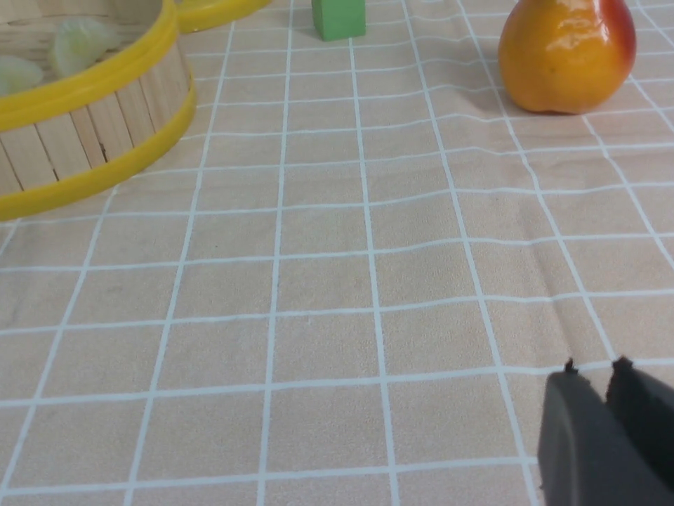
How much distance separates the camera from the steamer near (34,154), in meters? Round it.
0.35m.
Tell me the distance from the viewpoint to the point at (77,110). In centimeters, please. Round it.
35cm.
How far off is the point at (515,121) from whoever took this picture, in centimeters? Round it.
41cm.
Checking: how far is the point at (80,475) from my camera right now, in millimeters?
244mm.
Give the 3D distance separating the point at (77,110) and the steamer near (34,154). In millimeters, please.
33mm.
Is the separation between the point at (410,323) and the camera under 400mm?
Yes.
